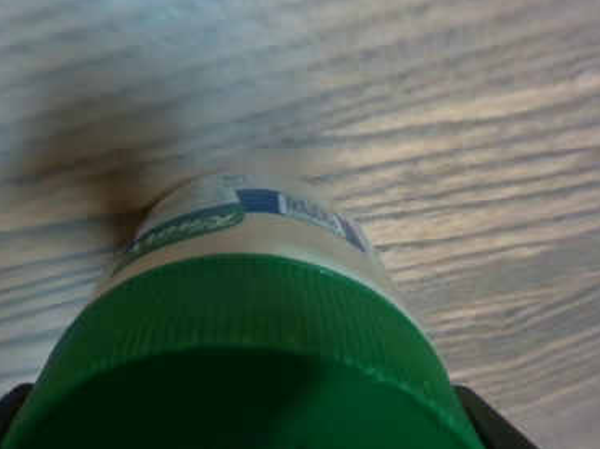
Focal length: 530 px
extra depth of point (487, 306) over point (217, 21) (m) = 0.050
